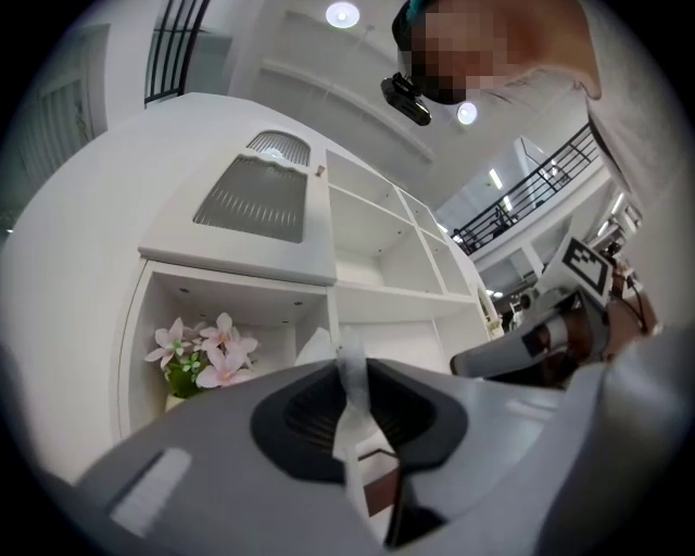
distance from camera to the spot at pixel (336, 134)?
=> Maybe 325.1 centimetres.
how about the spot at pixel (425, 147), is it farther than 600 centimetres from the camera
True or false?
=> False
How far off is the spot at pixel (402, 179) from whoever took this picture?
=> I'd estimate 451.1 centimetres.
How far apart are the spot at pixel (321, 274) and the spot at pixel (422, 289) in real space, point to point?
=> It's about 43.4 centimetres.
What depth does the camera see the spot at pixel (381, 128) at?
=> About 321.8 centimetres.
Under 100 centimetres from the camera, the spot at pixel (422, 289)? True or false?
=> True
